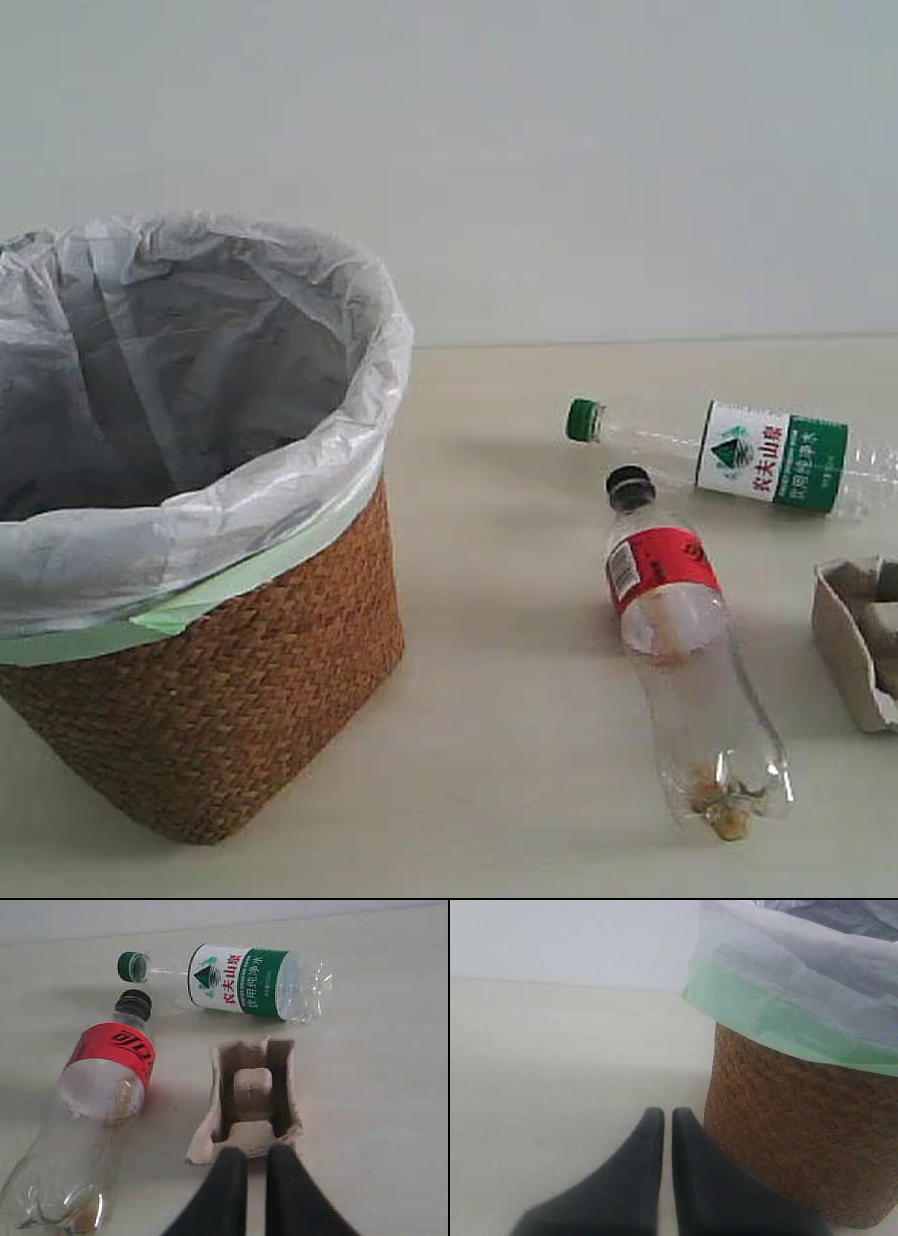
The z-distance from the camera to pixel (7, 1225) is 33.5 centimetres.
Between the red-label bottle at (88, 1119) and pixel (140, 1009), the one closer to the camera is the red-label bottle at (88, 1119).
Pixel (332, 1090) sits 38.2 centimetres from the camera.
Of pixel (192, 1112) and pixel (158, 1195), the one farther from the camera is pixel (192, 1112).
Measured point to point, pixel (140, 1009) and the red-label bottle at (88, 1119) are 13.3 centimetres apart.
